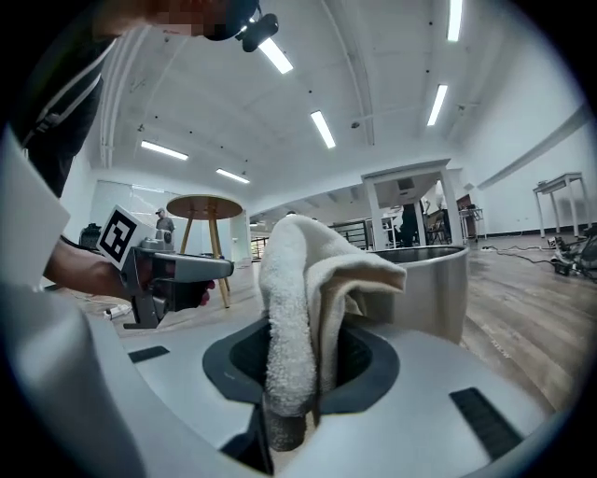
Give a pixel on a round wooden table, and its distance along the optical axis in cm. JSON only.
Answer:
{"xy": [203, 208], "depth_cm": 91.6}

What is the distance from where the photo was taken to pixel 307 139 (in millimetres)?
3790

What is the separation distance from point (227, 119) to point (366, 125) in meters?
3.627

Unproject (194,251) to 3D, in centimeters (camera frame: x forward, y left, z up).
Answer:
(370.0, 327.5, -38.9)

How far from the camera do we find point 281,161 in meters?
4.832

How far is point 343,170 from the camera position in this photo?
4.237 meters

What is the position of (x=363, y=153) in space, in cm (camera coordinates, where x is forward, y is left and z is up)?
(392.4, -201.1, 276.5)

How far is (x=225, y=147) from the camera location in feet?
11.784

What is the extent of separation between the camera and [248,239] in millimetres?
5570

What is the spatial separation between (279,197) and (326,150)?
243.7 cm

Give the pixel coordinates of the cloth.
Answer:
(298,299)

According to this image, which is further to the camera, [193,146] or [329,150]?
[329,150]

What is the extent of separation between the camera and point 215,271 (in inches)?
6.42

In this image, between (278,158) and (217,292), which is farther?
(278,158)

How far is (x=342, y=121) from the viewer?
304.8cm

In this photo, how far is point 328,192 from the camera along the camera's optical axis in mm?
4583

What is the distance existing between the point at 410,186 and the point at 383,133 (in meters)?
4.134

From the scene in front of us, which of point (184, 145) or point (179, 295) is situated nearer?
point (179, 295)

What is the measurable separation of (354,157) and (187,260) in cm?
511.9
